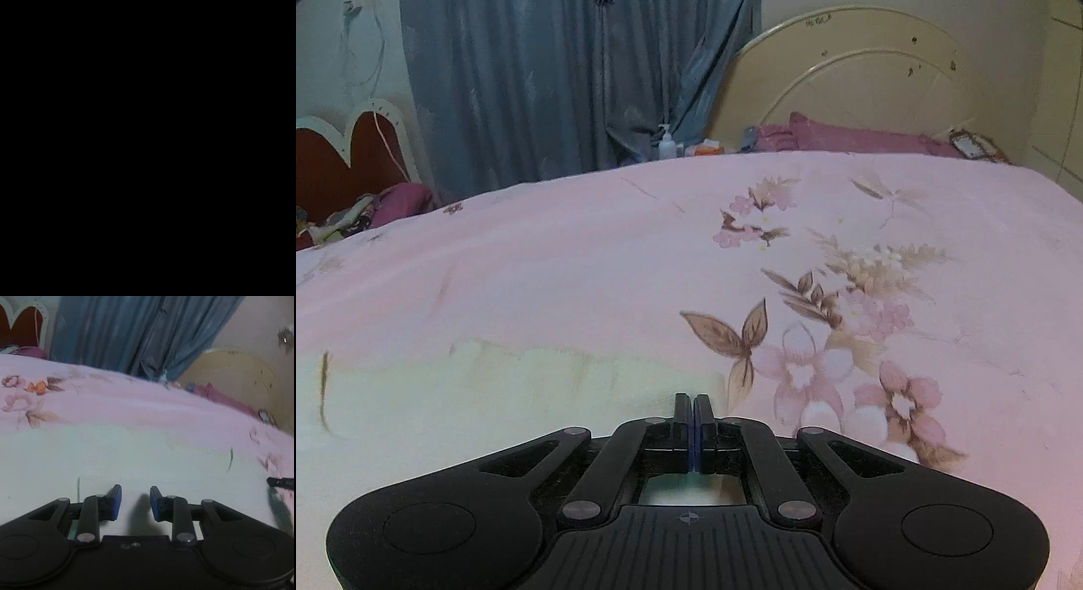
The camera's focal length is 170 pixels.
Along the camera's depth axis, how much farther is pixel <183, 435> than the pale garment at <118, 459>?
9.0 cm
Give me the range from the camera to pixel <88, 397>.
26.7 cm
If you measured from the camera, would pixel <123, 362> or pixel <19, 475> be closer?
pixel <19, 475>
